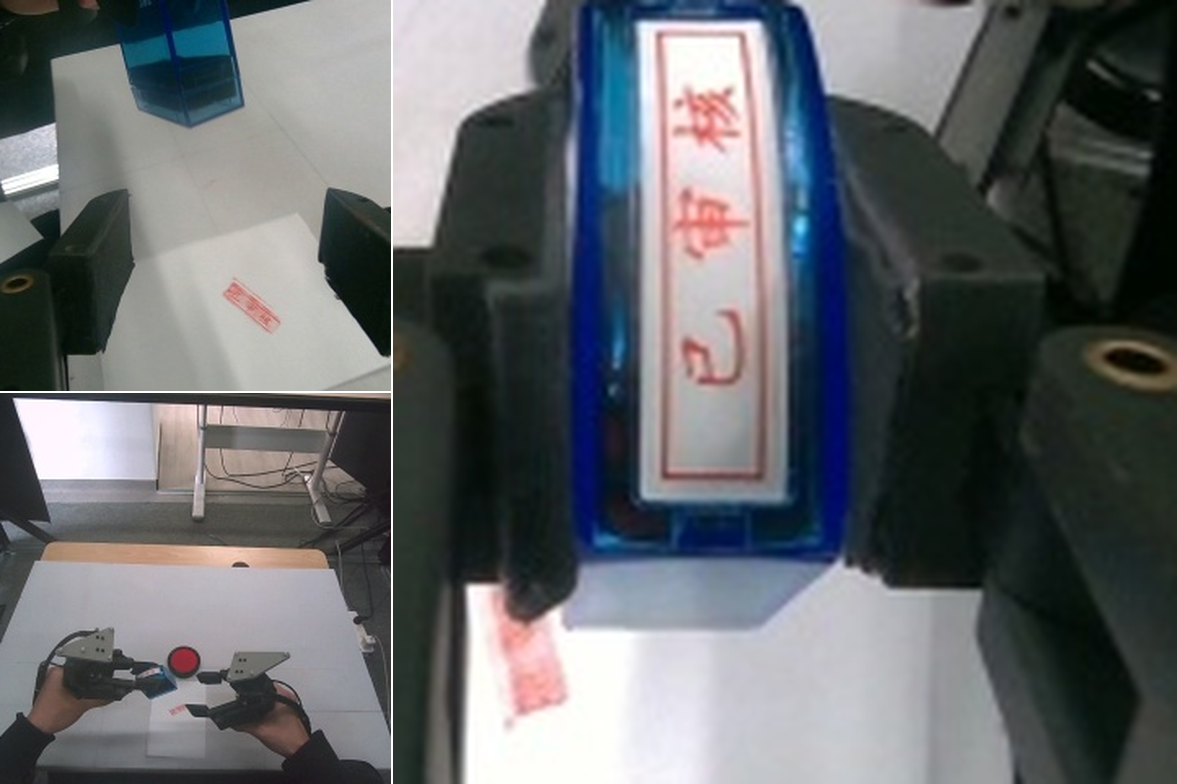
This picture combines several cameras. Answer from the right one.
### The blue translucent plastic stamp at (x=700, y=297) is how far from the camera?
8.0 cm

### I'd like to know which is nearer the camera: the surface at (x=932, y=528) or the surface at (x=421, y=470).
the surface at (x=421, y=470)

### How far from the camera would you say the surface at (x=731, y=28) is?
8.4 cm

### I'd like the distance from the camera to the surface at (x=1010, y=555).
8.4 cm

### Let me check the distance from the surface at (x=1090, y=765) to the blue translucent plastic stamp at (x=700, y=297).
3.8 cm

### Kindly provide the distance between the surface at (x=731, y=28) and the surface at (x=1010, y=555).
4.3 cm

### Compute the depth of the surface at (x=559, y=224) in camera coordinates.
8.0 cm

